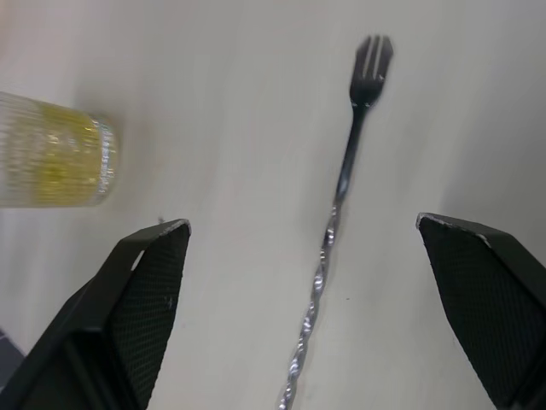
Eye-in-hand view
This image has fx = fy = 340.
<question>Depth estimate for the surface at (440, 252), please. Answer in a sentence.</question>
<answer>Its depth is about 3.5 inches.</answer>
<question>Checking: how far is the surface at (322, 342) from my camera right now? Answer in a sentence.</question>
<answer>The surface at (322, 342) sits about 5.7 inches away.</answer>
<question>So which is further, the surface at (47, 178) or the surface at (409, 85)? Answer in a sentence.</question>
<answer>I think the surface at (47, 178).</answer>
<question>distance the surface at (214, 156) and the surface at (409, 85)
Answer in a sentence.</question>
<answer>I'd say 4.0 inches.</answer>
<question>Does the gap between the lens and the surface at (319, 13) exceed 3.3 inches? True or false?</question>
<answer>True</answer>
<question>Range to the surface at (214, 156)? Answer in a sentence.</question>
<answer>I'd estimate 7.1 inches.</answer>
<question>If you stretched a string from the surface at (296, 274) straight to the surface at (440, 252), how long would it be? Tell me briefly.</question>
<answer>About 2.9 inches, straight-line.</answer>
